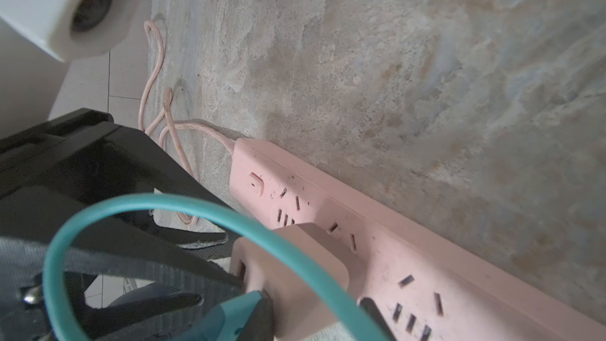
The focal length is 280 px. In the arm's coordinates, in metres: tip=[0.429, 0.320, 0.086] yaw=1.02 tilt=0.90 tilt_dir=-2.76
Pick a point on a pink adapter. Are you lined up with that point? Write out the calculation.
Pink adapter: pixel (477, 329)
Spot straight below the gripper: (383, 275)
Error right in the picture ≈ 0.038 m
Error up in the picture ≈ -0.007 m
Picture right, in the arm's axes = (cos(yaw), sin(yaw)) = (cos(1.02), sin(1.02)) = (0.523, 0.852)
Picture up, in the arm's axes = (-sin(yaw), cos(yaw)) = (-0.852, 0.523)
Move = error right × picture right + error up × picture up = 0.038 × (0.523, 0.852) + (-0.007) × (-0.852, 0.523) = (0.026, 0.029) m
New position = tip + move = (0.429, 0.320) + (0.026, 0.029) = (0.455, 0.349) m
Length of the move = √(0.026² + 0.029²) = 0.039 m
Lined up (within 0.02 m)? 0.039 ≥ 0.02, so no
